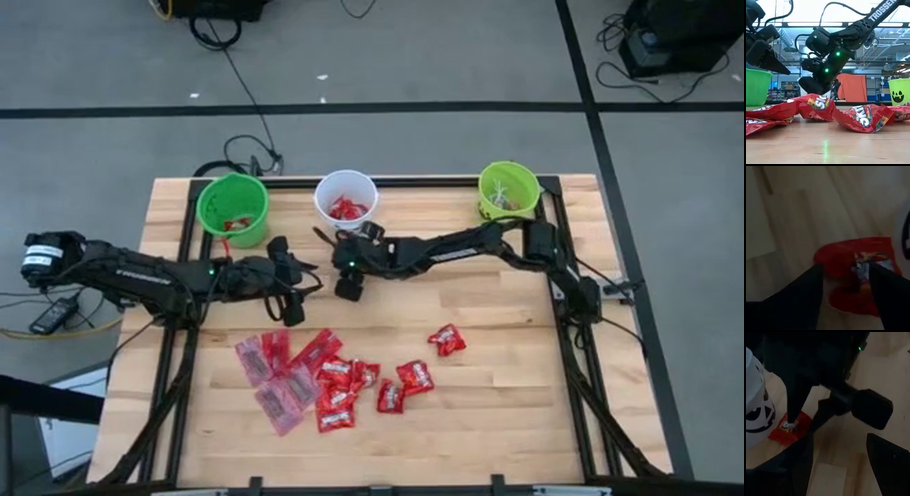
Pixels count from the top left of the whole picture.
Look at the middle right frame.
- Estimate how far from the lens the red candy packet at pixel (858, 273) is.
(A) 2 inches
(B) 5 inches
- B
